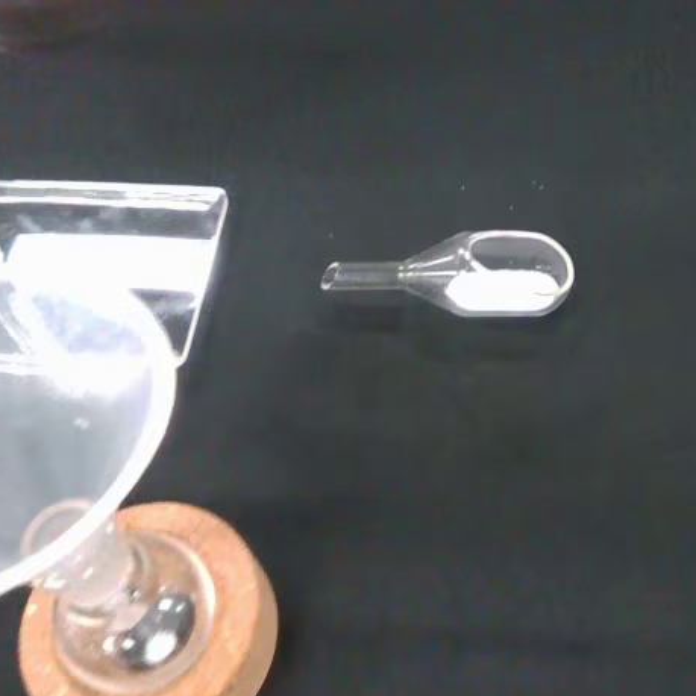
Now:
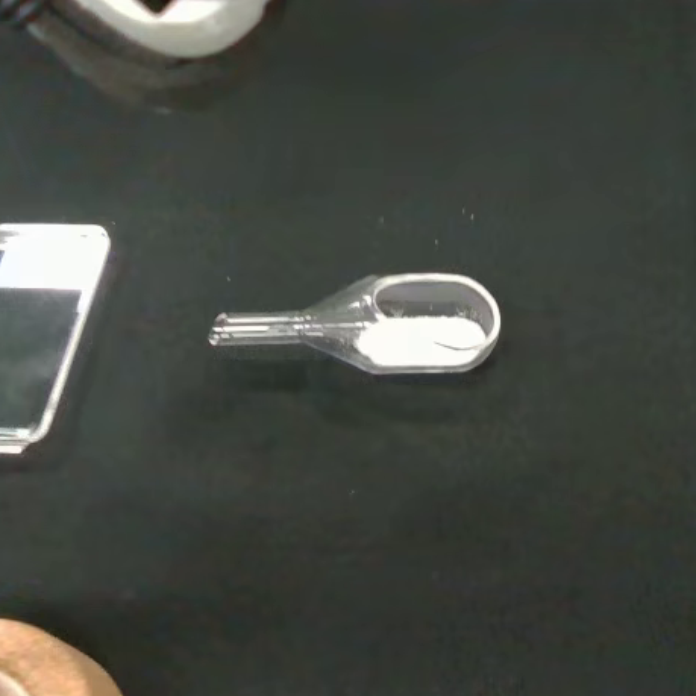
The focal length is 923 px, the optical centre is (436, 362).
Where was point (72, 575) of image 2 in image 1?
[214, 475]
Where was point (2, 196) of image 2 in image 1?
[129, 161]
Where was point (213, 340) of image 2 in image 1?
[325, 285]
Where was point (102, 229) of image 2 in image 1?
[222, 191]
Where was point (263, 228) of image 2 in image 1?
[360, 194]
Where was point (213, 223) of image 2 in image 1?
[316, 189]
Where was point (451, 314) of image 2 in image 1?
[528, 268]
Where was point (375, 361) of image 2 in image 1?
[463, 306]
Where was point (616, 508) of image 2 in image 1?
[670, 430]
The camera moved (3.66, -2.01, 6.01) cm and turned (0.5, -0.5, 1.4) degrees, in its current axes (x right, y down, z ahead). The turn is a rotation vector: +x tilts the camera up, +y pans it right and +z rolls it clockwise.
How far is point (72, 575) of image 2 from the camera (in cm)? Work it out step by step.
Match in image 1: (214, 475)
Lens distortion: small
Without the rotation = (214, 475) rotated by (-0.5, 0.5, -1.4) degrees = (225, 488)
Disparity in x = 225 − 72 = 153 px
Pixels from centre = 225 − 436 = -211 px
Depth = (focal length × move right − pixels from centre × move ahead) ÷ disparity = (923 × 3.66 − (-211) × 6.01) ÷ 153 = (3378.18 − (-1268.11)) ÷ 153 = 4646.29 ÷ 153 = 30.4 cm
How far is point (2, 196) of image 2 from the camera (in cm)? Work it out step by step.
Match in image 1: (129, 161)
Lens distortion: small
Without the rotation = (129, 161) rotated by (-0.5, 0.5, -1.4) degrees = (134, 177)
Disparity in x = 134 − 2 = 132 px
Pixels from centre = 134 − 436 = -302 px
Depth = (focal length × move right − pixels from centre × move ahead) ÷ disparity = (923 × 3.66 − (-302) × 6.01) ÷ 132 = (3378.18 − (-1815.02)) ÷ 132 = 5193.2 ÷ 132 = 39.3 cm
